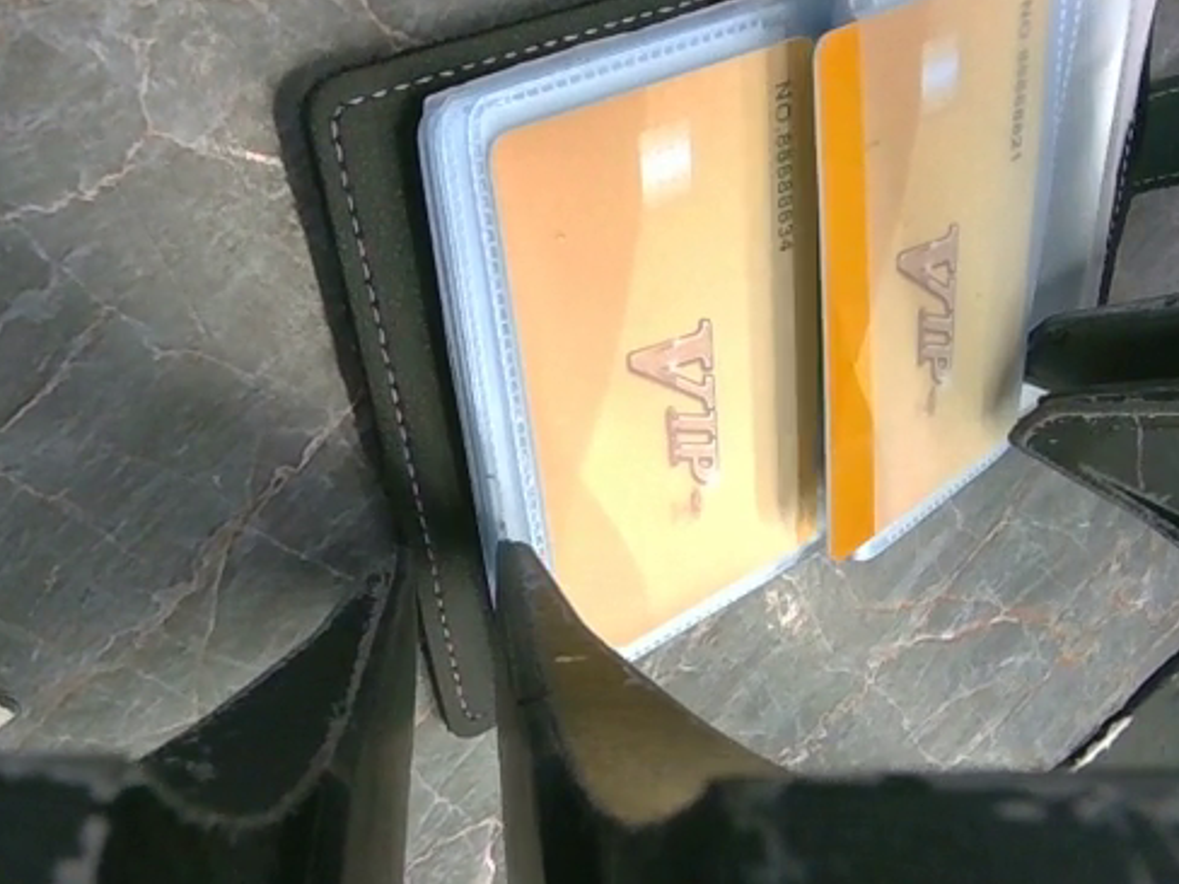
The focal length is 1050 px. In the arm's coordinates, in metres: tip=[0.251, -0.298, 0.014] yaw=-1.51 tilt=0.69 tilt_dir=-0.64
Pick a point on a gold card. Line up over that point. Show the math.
Gold card: at (651, 187)
Going straight down, the gripper lands at: (433, 551)
Gap right in the picture ≈ 0.026 m
Gap up in the picture ≈ 0.052 m
Picture right, in the arm's axes = (cos(yaw), sin(yaw)) = (cos(-1.51), sin(-1.51)) = (0.061, -0.998)
Picture up, in the arm's axes = (-sin(yaw), cos(yaw)) = (0.998, 0.061)
Move = gap right · picture right + gap up · picture up = 0.026 · (0.061, -0.998) + 0.052 · (0.998, 0.061) = (0.053, -0.023) m
New position = tip + move = (0.251, -0.298) + (0.053, -0.023) = (0.304, -0.321) m
Length of the move = √(0.053² + (-0.023)²) = 0.058 m
Lined up to begin with (within 0.02 m)? 0.058 ≥ 0.02, so no
